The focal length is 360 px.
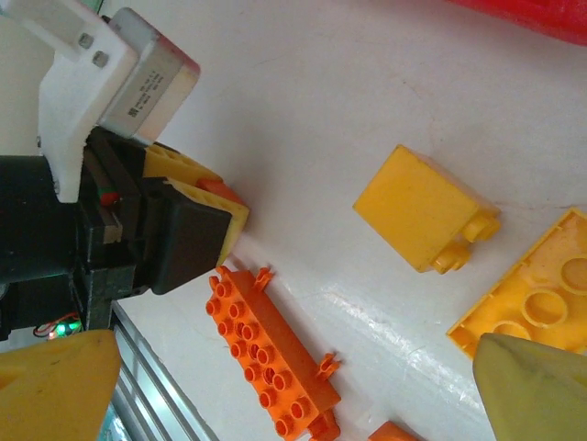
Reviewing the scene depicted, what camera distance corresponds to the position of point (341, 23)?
193 millimetres

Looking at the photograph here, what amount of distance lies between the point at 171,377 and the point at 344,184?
22.3 centimetres

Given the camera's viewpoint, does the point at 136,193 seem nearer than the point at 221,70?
Yes

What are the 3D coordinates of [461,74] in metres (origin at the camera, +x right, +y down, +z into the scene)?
(0.072, -0.062, 0.152)

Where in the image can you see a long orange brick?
[275,354]

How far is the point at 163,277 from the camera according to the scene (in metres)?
0.19

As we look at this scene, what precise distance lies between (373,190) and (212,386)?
197mm

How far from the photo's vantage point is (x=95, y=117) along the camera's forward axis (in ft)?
0.45

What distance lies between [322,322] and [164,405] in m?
0.19

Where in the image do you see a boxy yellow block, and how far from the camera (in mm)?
[422, 209], 130 mm

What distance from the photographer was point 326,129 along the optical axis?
0.649 feet

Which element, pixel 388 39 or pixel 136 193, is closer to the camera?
pixel 136 193

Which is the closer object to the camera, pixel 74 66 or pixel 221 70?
pixel 74 66

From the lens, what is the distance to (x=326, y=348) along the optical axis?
194mm

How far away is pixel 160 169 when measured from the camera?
0.20 m

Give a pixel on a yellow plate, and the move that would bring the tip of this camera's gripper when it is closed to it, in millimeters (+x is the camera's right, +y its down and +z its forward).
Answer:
(541, 294), offset (84, -8, 29)

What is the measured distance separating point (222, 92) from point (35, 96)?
1.613ft

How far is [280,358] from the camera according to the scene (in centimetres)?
19.1

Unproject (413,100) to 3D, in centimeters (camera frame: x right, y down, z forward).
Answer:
(5.6, -5.5, 16.6)

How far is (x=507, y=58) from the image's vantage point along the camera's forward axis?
141 mm
